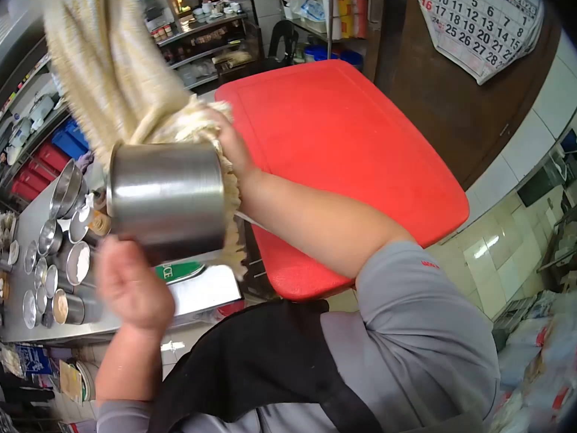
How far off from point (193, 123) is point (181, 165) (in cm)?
5.6

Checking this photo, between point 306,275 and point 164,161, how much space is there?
0.279 metres

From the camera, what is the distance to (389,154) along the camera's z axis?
0.451 meters

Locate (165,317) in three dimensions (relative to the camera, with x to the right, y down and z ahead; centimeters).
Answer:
(-11.5, 9.6, 18.0)

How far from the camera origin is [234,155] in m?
0.222

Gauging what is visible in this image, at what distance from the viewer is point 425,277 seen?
20.7 centimetres

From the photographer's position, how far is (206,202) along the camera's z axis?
17.9cm

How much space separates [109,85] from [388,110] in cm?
60.7

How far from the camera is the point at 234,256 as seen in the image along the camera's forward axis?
299 mm

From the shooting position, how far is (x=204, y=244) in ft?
0.642

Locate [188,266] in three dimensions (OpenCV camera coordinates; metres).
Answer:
(-0.259, 0.130, 0.546)

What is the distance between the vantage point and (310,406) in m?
0.138

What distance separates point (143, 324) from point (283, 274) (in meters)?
0.241

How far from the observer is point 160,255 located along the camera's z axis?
0.568 ft

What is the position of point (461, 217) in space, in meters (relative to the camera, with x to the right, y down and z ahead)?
(0.369, -0.003, 0.386)

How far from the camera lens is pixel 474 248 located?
133.7 centimetres
